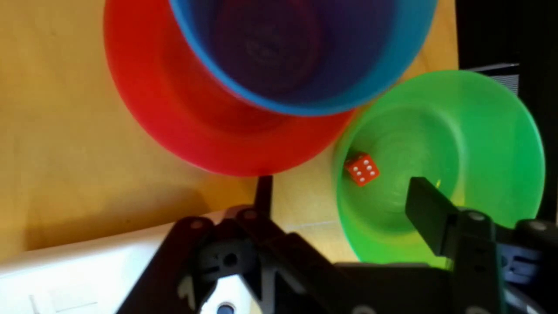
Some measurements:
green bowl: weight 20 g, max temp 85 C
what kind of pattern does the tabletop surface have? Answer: Light wood grain
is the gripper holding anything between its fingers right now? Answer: No, nothing.
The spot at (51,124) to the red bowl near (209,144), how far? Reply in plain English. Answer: ~88mm
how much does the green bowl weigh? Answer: The green bowl weighs 20 g.
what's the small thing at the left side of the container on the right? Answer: It's a red die with white dots.
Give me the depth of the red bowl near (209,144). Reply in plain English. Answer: I'd estimate 171mm.
